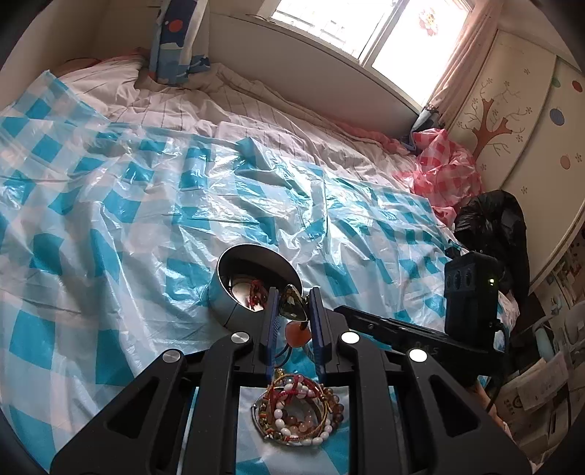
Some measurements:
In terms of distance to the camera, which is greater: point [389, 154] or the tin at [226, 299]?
point [389, 154]
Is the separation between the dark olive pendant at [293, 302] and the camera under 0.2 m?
Yep
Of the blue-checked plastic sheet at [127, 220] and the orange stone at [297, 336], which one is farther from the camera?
blue-checked plastic sheet
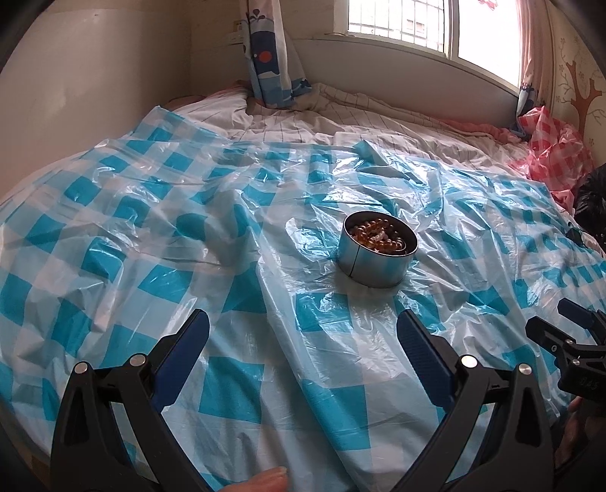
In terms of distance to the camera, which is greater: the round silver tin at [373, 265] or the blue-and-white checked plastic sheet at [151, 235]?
blue-and-white checked plastic sheet
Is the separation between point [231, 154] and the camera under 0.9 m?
Yep
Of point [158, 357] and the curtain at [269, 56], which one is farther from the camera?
curtain at [269, 56]
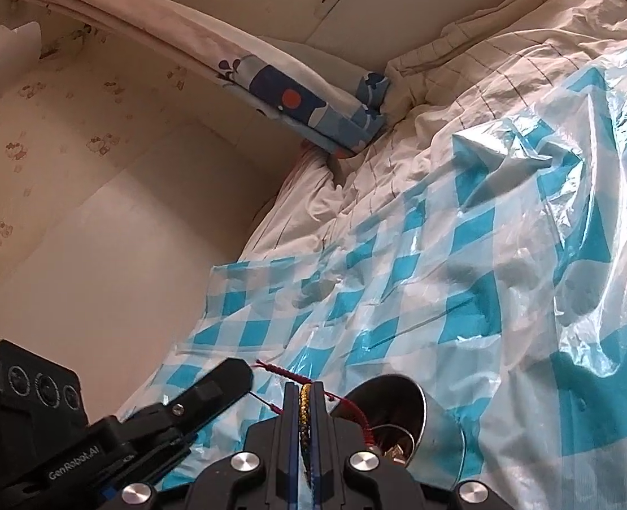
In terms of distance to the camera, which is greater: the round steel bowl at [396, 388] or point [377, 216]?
point [377, 216]
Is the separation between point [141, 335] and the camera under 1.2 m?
Yep
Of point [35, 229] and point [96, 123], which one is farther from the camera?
point [96, 123]
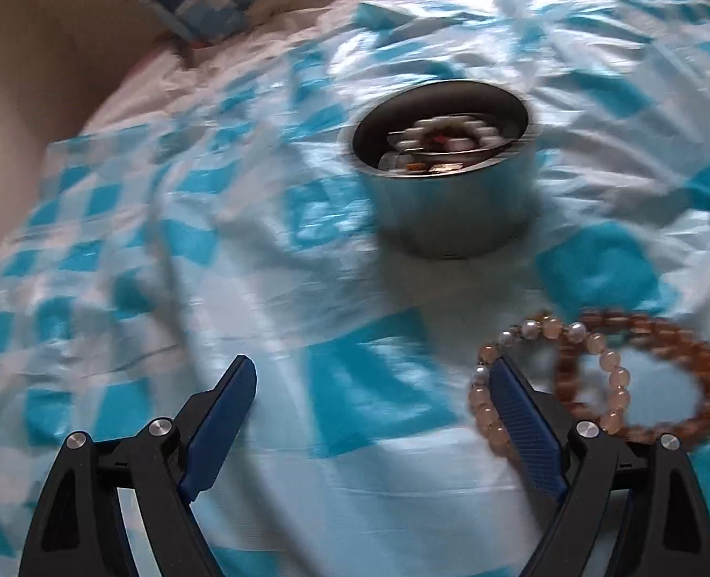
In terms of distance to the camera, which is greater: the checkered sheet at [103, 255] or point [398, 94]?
checkered sheet at [103, 255]
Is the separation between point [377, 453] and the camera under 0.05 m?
Nope
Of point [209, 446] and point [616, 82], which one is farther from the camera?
point [616, 82]
